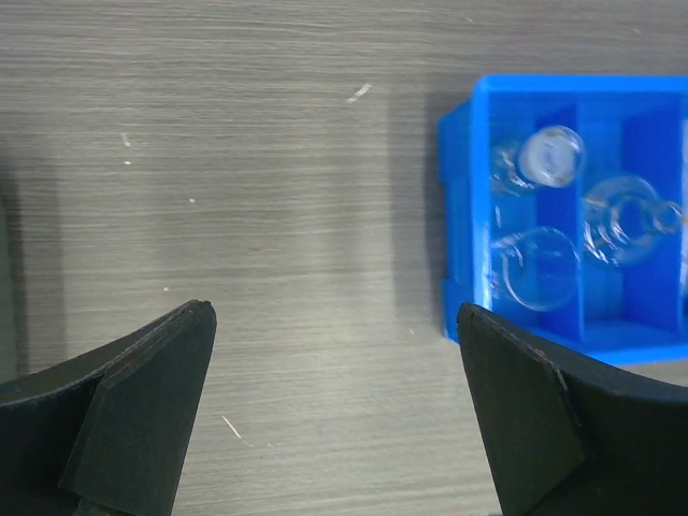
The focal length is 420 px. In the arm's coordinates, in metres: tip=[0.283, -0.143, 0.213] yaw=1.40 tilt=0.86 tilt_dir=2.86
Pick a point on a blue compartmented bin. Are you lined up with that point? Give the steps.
Blue compartmented bin: pixel (625, 316)
Going straight down, the gripper lands at: (307, 276)
Offset right in the picture ≈ 0.282 m
Offset up in the picture ≈ -0.039 m
Picture right, in the arm's axes = (cos(yaw), sin(yaw)) = (cos(1.40), sin(1.40)) = (0.170, 0.985)
Picture up, in the arm's axes = (-sin(yaw), cos(yaw)) = (-0.985, 0.170)
Move = offset right × picture right + offset up × picture up = 0.282 × (0.170, 0.985) + (-0.039) × (-0.985, 0.170) = (0.086, 0.271) m
Target = tip + move = (0.283, -0.143) + (0.086, 0.271) = (0.369, 0.128) m
Distance to move = √(0.086² + 0.271²) = 0.284 m
Lined up (within 0.02 m)? 0.284 ≥ 0.02, so no
